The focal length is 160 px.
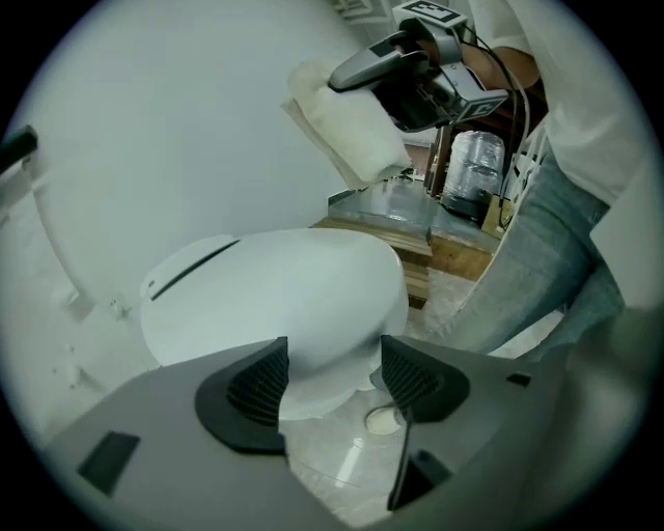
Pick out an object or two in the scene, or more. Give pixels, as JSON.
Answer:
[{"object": "lid", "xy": [280, 290]}]

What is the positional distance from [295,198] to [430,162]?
3985 millimetres

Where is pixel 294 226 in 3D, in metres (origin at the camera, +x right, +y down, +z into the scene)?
(-0.284, -0.276, 1.122)

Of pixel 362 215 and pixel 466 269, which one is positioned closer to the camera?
pixel 466 269

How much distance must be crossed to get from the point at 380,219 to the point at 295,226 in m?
0.762

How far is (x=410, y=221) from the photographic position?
1280 millimetres

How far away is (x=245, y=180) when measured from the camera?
663 mm

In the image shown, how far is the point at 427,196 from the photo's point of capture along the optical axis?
8.120 feet

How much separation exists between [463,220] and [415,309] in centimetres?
141.1

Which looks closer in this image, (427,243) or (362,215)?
(427,243)

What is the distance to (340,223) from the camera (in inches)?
55.22

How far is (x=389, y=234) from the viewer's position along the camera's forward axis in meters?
1.230

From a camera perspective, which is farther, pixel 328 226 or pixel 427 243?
pixel 328 226

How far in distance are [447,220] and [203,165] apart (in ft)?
6.421

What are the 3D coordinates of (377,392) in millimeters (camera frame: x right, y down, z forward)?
(162, 470, 463)

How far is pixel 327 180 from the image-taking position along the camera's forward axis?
1.359 meters

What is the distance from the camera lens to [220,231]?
0.627m

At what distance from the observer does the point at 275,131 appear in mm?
698
